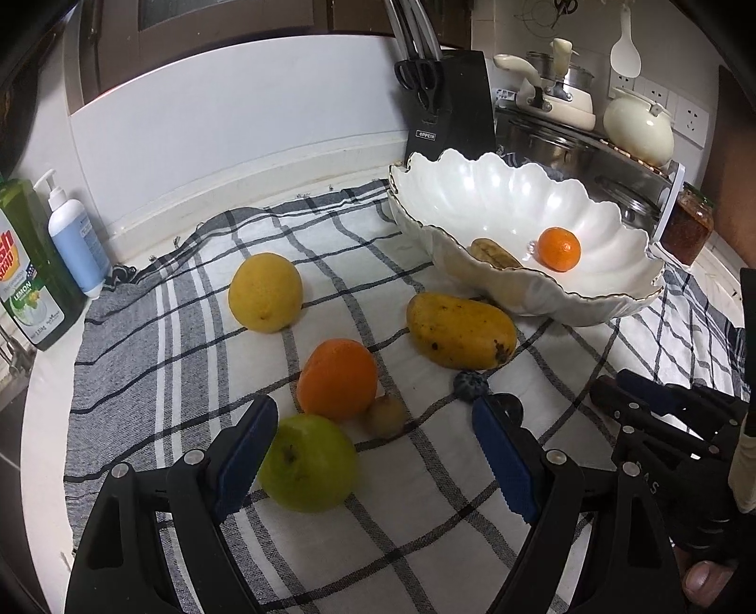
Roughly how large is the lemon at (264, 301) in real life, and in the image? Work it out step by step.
True size ≈ 5.6 cm
Edge pixels: (258, 332), (274, 253)
Size in pixels = √((274 - 258)² + (332 - 253)²) = 81 px
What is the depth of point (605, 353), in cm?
18.6
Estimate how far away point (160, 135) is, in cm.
24.6
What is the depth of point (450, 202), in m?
0.315
